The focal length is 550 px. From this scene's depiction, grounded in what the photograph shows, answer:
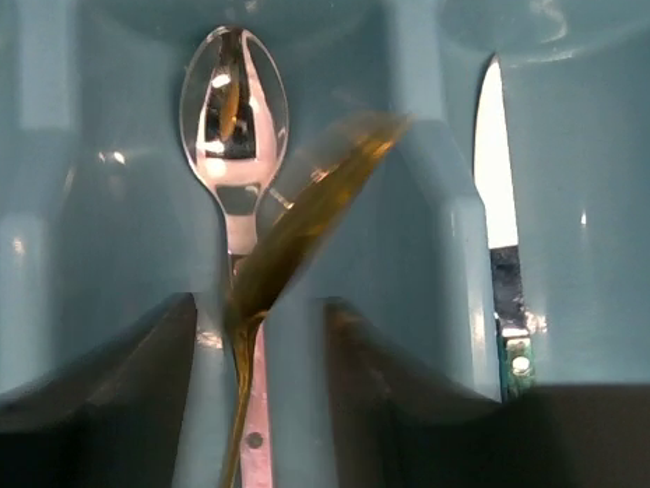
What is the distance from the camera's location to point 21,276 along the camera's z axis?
131 millimetres

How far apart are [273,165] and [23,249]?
0.316 feet

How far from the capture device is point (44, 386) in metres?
0.082

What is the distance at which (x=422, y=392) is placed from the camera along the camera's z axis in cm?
8.2

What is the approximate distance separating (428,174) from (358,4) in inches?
2.57

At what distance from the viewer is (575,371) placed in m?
0.234

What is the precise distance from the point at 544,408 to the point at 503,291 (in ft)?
0.671

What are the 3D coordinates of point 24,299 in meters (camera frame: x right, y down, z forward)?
(-0.076, 0.014, 0.131)

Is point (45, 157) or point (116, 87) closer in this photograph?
point (45, 157)

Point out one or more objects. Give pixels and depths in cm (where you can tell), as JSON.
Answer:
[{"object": "tilted gold spoon", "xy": [312, 209]}, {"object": "silver spoon", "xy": [234, 125], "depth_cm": 19.7}]

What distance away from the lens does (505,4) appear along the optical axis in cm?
20.2

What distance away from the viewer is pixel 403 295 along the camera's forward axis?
0.183 meters

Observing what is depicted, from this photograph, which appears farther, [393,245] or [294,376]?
[294,376]

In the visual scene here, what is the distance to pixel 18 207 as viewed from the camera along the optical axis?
136 mm

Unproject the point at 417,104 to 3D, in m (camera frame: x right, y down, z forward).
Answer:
(0.030, -0.045, 0.180)

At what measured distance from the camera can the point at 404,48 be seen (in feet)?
0.601

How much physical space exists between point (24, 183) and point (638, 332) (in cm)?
23.0

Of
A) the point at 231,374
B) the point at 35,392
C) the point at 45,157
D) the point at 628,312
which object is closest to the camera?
the point at 35,392
